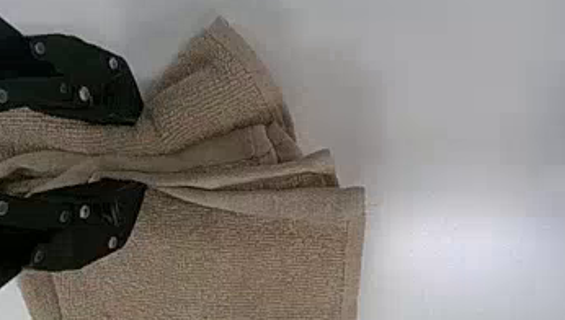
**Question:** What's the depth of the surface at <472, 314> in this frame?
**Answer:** 31.1cm.

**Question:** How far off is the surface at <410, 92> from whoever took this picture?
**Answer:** 24.1cm.

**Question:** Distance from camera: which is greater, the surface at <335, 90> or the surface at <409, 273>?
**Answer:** The surface at <409, 273>.

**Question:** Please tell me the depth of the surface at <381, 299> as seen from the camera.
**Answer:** 29.9cm.

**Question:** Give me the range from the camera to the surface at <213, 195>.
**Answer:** 21.0cm.

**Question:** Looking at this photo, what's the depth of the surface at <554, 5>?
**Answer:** 22.8cm.

